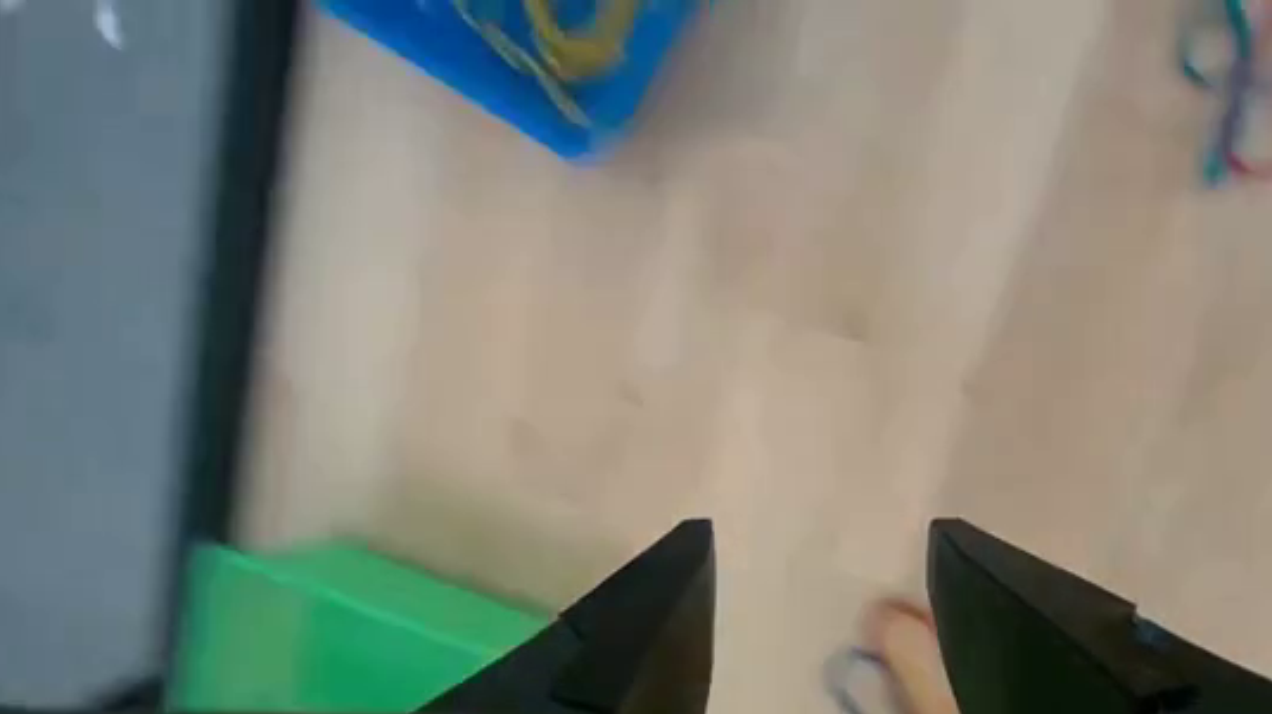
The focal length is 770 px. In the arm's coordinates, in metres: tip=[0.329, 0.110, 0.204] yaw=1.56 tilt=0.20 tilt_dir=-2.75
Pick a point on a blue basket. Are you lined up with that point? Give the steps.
Blue basket: pixel (428, 43)
Spot straight below the gripper: (822, 398)
Offset right in the picture ≈ -0.130 m
Offset up in the picture ≈ 0.125 m
Picture right, in the arm's axes = (cos(yaw), sin(yaw)) = (cos(1.56), sin(1.56)) = (0.011, 1.000)
Picture up, in the arm's axes = (-sin(yaw), cos(yaw)) = (-1.000, 0.011)
Move = offset right × picture right + offset up × picture up = -0.130 × (0.011, 1.000) + 0.125 × (-1.000, 0.011) = (-0.126, -0.129) m
New position = tip + move = (0.329, 0.110) + (-0.126, -0.129) = (0.203, -0.019) m
Length of the move = √((-0.126)² + (-0.129)²) = 0.180 m
Lined up (within 0.02 m)? 0.180 ≥ 0.02, so no
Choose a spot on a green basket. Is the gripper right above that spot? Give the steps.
Green basket: pixel (328, 632)
Spot straight below the gripper: (822, 398)
Offset right in the picture ≈ -0.234 m
Offset up in the picture ≈ -0.114 m
Picture right, in the arm's axes = (cos(yaw), sin(yaw)) = (cos(1.56), sin(1.56)) = (0.011, 1.000)
Picture up, in the arm's axes = (-sin(yaw), cos(yaw)) = (-1.000, 0.011)
Move = offset right × picture right + offset up × picture up = -0.234 × (0.011, 1.000) + (-0.114) × (-1.000, 0.011) = (0.111, -0.235) m
New position = tip + move = (0.329, 0.110) + (0.111, -0.235) = (0.440, -0.125) m
Length of the move = √(0.111² + (-0.235)²) = 0.260 m
Lined up (within 0.02 m)? 0.260 ≥ 0.02, so no
